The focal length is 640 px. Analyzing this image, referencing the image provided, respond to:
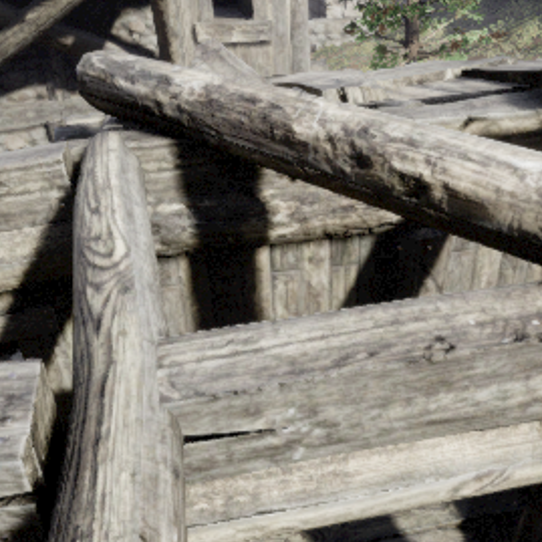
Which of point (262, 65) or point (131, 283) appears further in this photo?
point (262, 65)

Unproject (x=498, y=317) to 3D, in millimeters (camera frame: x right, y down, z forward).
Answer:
(852, 189, 2471)

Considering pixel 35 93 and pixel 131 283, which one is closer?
pixel 131 283

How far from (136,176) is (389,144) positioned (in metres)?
1.48

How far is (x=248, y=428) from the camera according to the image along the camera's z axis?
2.22m

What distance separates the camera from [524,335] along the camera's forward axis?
2.36 metres

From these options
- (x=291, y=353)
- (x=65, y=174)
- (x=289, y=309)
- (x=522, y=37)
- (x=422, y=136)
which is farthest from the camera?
(x=522, y=37)

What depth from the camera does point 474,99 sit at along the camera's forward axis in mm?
4903

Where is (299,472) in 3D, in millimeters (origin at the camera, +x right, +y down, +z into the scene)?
(105, 766, 2355)

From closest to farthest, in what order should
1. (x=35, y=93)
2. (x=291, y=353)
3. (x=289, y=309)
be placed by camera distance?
(x=291, y=353)
(x=289, y=309)
(x=35, y=93)

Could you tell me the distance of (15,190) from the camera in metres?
4.12

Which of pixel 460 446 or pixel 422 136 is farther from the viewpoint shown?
pixel 422 136

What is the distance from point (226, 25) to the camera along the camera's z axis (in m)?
12.0

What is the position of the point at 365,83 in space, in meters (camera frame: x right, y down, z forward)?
(0.68, -1.34, 5.02)

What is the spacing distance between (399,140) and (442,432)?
1.38 m

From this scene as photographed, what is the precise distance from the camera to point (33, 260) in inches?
169

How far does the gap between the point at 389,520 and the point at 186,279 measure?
2571 millimetres

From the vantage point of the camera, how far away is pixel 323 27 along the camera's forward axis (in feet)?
83.8

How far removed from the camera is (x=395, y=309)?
2548 millimetres

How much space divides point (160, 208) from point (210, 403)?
2.47m

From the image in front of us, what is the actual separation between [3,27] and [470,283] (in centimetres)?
852

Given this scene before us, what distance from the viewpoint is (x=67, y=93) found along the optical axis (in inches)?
472

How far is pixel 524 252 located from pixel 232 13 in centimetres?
1784
